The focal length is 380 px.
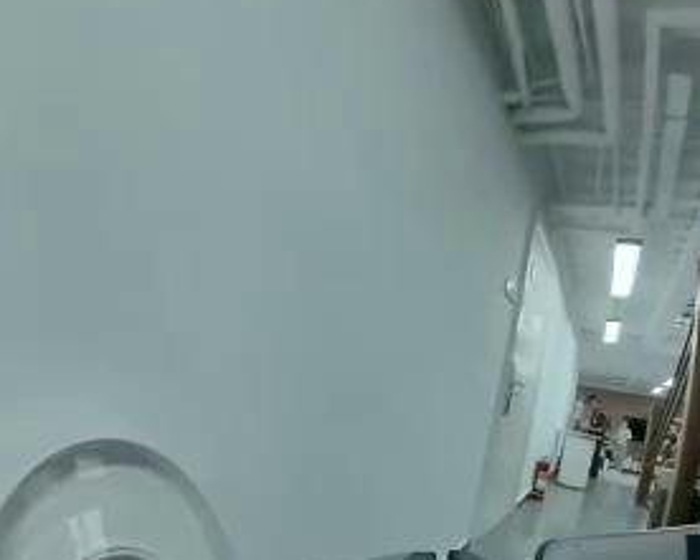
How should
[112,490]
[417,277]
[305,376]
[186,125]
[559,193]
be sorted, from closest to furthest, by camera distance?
1. [112,490]
2. [186,125]
3. [305,376]
4. [417,277]
5. [559,193]

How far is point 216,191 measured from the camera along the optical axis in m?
0.614

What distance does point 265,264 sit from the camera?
27.04 inches

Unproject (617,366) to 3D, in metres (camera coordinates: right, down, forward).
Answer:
(2.977, 0.874, 3.563)

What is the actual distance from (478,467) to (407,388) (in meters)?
0.932

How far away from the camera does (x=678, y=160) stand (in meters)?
1.573

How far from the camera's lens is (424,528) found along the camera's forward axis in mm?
1208

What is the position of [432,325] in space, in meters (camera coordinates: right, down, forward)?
(0.258, 0.141, 1.197)

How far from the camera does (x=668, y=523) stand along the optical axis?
5.644 feet

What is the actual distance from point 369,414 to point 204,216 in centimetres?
60.1

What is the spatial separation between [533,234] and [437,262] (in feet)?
4.171

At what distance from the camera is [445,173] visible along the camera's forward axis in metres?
1.232

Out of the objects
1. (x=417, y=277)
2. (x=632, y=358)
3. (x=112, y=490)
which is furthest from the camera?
(x=632, y=358)

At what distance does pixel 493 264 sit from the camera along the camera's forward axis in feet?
5.372

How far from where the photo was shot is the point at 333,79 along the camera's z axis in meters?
0.812

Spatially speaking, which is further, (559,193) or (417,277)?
(559,193)

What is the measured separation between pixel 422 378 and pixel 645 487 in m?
3.453

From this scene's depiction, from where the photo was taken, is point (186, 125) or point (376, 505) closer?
point (186, 125)

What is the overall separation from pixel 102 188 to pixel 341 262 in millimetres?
479

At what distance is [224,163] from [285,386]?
39.9cm

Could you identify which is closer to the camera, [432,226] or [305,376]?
[305,376]

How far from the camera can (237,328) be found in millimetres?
638

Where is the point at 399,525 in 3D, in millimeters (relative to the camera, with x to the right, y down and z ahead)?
(130, 773, 1051)
